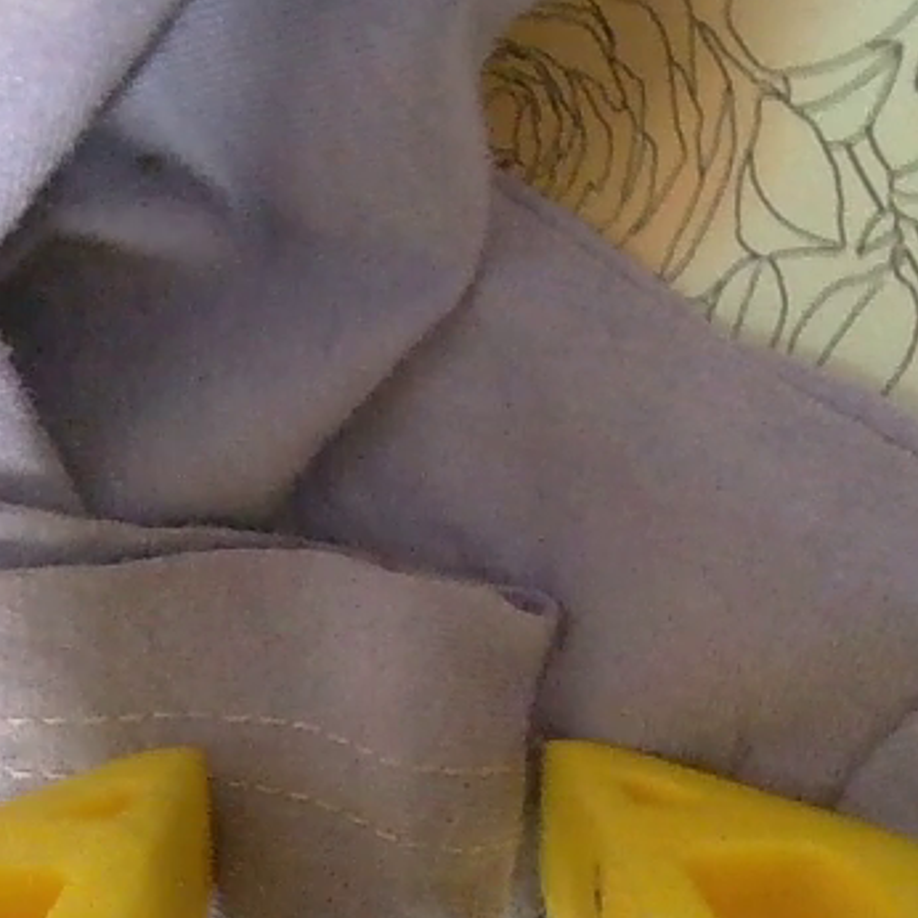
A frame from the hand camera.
Relative to the jaws, the side-to-side position of the cloth near (27,253) is 30 millimetres to the left.
The forward distance from the fingertips along the gripper's axis to the cloth near (27,253) is 18 millimetres.
In the gripper's camera frame, the direction toward the cloth near (27,253) is up.
